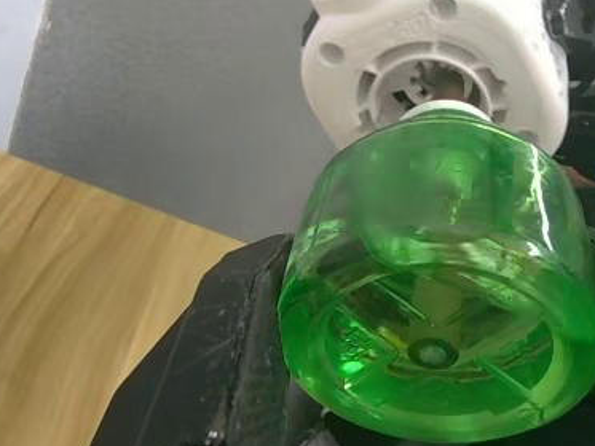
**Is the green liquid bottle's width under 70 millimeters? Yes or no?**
Yes

